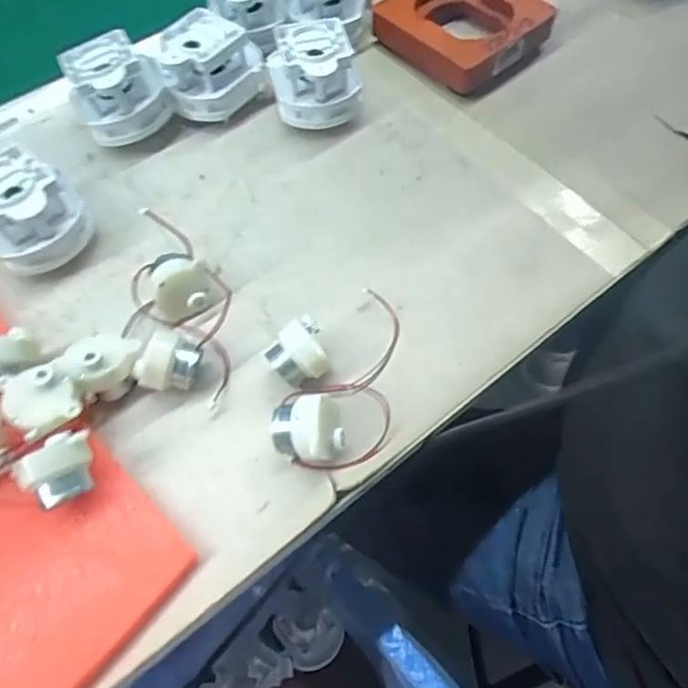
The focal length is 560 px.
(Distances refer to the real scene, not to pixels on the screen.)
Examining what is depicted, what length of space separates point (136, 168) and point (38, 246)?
0.091 meters

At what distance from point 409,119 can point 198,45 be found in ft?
0.483

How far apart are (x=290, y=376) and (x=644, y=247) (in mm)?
228

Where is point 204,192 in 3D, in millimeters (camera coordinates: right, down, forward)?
(-90, -98, 363)

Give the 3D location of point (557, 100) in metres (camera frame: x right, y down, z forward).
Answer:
(0.150, -0.171, 0.394)

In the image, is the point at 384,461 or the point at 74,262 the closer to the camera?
the point at 384,461

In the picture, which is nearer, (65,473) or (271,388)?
(65,473)

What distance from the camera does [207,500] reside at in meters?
0.272

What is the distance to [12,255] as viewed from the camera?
1.017ft

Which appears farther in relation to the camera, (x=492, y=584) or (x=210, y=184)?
(x=492, y=584)

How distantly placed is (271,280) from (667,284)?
0.720ft

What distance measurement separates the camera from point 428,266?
1.109 ft

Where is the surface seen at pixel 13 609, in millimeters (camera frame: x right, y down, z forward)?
(-141, 113, 239)

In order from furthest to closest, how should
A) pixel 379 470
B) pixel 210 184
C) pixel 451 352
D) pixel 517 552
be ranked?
pixel 517 552
pixel 210 184
pixel 451 352
pixel 379 470

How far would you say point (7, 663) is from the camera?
229 mm

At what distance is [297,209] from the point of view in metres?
0.358

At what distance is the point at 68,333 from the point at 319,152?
0.645ft

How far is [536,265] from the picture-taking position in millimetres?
339

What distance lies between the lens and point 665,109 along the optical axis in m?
0.388

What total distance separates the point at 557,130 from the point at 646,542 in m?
0.263

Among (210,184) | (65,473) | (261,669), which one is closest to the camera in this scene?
(65,473)

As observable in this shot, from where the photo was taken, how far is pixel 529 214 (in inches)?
13.85

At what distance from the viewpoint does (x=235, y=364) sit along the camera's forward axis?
1.007 feet
